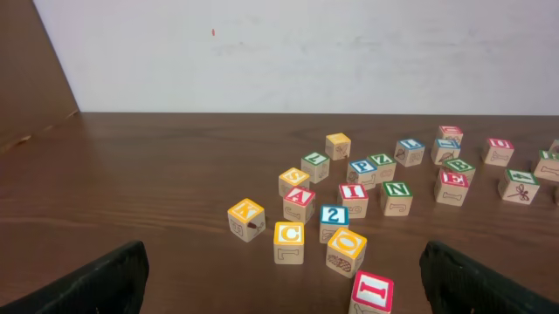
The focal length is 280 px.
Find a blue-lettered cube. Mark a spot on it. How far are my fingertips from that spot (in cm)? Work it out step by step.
Where the fingertips would meet: pixel (278, 257), depth ≈ 9.5 cm
Blue-lettered cube: pixel (334, 213), depth ≈ 30.3 cm
Forward = object depth - fingertip depth = 30.3 - 9.5 = 20.8 cm
Right of the fingertips ≈ 5.8 cm
Down from the fingertips ≈ 2.6 cm
Total distance = √(forward² + right² + down²) = √(20.8² + 5.8² + 2.6²) = 21.7 cm
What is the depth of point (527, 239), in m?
0.304
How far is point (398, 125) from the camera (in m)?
0.555
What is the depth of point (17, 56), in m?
0.534
